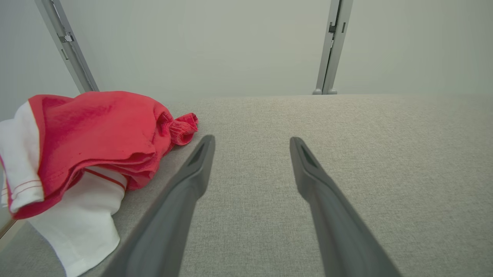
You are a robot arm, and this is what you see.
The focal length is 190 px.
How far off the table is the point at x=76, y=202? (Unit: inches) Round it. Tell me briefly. Relative to the table, the height of the point at x=76, y=202 is 2 in.
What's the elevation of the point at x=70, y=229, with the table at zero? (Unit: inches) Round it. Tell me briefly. Measured up from the table, the point at x=70, y=229 is at 1 in.
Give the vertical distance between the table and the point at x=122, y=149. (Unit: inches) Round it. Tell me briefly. Measured up from the table, the point at x=122, y=149 is at 4 in.
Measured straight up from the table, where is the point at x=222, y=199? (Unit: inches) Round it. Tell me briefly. Relative to the table, the height of the point at x=222, y=199 is 0 in.
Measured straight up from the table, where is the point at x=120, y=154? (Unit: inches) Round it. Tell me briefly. The point at x=120, y=154 is 3 in above the table.
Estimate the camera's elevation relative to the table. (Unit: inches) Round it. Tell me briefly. The lens's height over the table is 8 in.
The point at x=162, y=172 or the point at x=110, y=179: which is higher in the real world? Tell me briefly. The one that's higher is the point at x=110, y=179.
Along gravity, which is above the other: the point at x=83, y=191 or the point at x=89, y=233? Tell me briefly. The one that's higher is the point at x=83, y=191.
